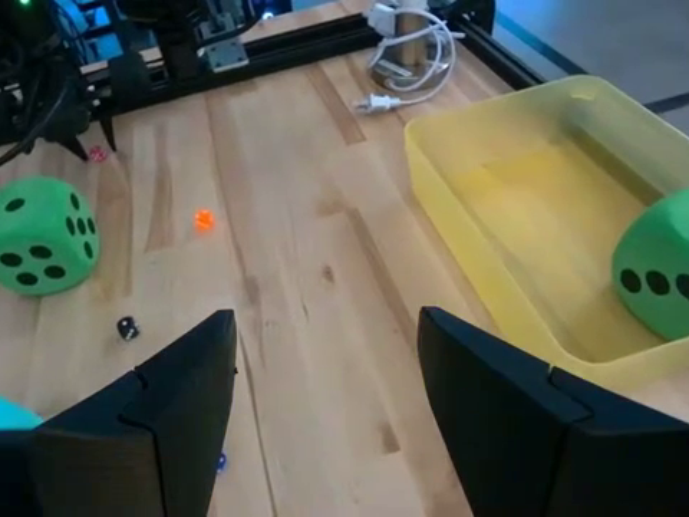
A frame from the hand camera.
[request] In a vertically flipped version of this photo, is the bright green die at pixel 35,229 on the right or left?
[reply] left
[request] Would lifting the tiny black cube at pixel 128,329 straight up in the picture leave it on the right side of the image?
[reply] no
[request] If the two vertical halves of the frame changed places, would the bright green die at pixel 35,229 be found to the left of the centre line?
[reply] no
